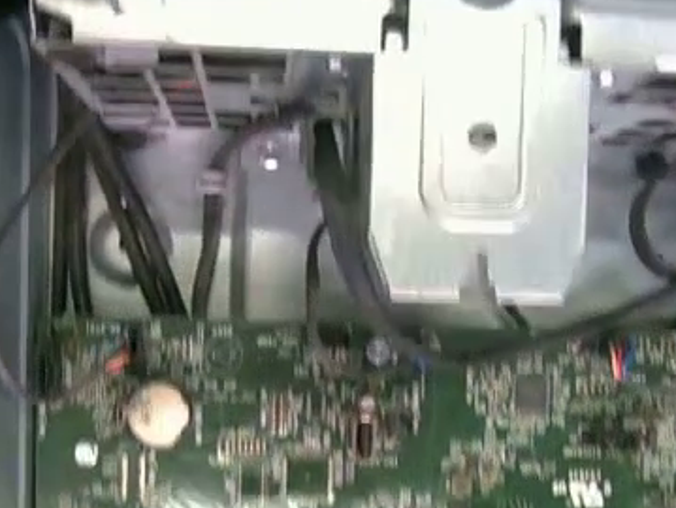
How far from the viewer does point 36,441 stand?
23.4 cm

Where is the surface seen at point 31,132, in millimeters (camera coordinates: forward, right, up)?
(232, -96, 38)

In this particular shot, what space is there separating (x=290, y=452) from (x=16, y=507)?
0.089 metres

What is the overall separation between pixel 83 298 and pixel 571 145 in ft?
0.537

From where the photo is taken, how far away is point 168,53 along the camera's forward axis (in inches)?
6.82

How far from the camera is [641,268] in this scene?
271 millimetres

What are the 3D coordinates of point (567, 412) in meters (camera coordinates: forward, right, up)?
(0.253, 0.078, -0.054)

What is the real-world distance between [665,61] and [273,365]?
0.462 ft

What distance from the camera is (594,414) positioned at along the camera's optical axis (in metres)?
0.253

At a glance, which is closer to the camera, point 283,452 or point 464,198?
point 464,198

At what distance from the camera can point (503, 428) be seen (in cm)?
25.0

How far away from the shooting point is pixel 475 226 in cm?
16.7

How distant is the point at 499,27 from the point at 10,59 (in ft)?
0.460

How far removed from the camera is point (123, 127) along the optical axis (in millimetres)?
247

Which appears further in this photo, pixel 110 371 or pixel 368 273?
pixel 110 371

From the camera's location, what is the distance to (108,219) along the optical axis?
10.02 inches

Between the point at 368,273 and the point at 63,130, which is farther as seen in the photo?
the point at 63,130
